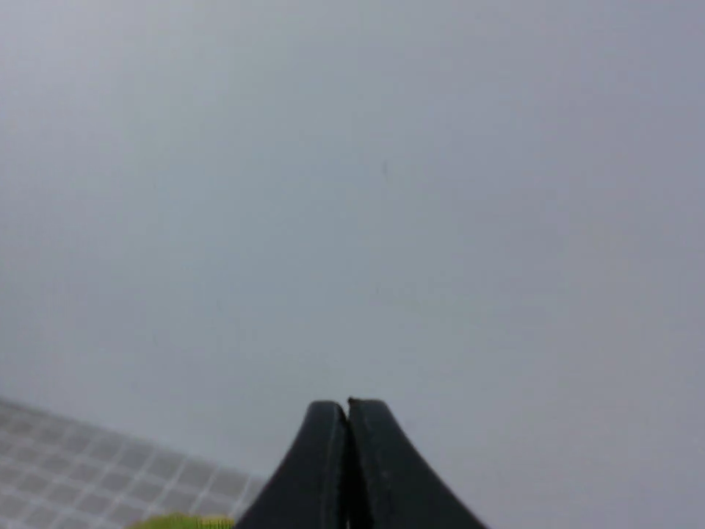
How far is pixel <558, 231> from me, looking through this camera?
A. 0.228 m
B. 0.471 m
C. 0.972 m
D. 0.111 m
B
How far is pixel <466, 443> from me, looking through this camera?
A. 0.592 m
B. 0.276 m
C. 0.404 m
A
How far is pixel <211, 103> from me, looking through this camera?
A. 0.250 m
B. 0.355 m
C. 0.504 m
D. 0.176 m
C
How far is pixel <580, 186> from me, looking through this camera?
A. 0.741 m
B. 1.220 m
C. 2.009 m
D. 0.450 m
D
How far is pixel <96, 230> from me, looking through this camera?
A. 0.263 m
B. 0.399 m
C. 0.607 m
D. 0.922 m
C
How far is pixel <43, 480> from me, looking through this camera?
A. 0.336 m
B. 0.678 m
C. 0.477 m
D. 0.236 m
B
